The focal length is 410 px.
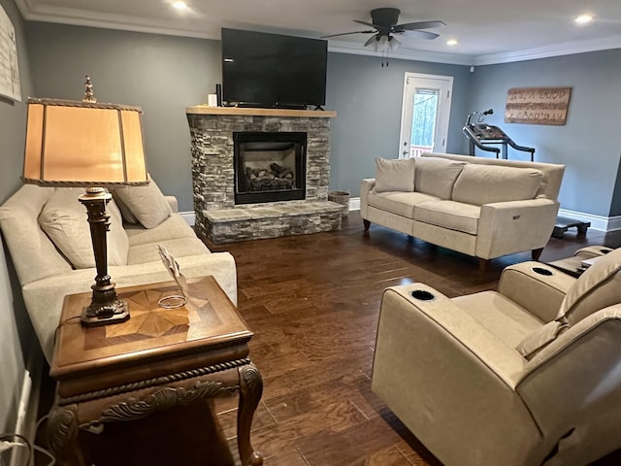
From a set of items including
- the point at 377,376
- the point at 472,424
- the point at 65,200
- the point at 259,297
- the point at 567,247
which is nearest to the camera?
the point at 472,424

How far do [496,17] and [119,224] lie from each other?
13.0ft

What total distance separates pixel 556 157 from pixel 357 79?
3.01 m

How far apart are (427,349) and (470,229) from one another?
99.5 inches

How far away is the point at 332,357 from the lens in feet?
7.75

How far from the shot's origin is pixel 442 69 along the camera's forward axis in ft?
21.5

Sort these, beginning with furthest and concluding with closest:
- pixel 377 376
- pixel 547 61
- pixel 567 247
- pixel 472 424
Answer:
pixel 547 61, pixel 567 247, pixel 377 376, pixel 472 424

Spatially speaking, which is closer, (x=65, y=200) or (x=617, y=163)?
(x=65, y=200)

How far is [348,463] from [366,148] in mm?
5101

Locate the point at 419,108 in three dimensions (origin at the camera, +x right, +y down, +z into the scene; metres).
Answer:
(1.73, -1.98, 6.55)

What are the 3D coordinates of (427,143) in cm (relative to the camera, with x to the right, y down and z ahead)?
(193, -148, 680)

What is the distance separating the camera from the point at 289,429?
1.80 meters

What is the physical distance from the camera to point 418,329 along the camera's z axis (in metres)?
1.53

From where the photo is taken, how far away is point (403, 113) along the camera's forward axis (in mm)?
6355

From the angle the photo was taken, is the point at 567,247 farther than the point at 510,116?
No

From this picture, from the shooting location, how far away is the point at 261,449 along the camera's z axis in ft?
5.55

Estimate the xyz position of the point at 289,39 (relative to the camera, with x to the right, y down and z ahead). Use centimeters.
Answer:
(-24, -227, 483)

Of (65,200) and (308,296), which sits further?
(308,296)

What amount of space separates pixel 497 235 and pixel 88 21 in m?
4.51

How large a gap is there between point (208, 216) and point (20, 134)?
1.99m

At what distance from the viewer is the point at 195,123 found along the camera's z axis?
4.65 meters

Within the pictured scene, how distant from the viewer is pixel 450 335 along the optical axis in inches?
54.9

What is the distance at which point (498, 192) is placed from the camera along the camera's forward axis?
4.03 m
